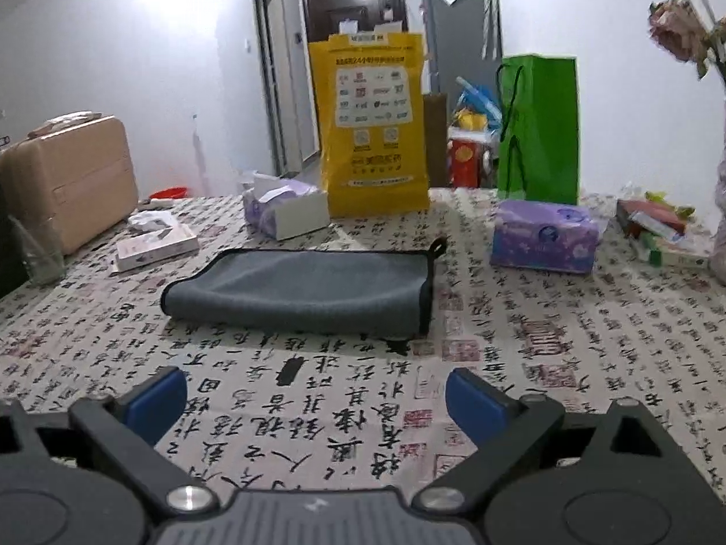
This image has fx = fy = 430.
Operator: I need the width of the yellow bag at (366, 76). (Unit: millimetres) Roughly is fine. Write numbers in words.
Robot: One hundred sixty-six millimetres
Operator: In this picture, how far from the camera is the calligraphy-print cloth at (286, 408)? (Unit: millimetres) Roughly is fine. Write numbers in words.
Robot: Three hundred thirty millimetres
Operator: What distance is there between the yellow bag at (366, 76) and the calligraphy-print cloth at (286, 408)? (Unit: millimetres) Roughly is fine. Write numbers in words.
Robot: Four hundred ninety-one millimetres
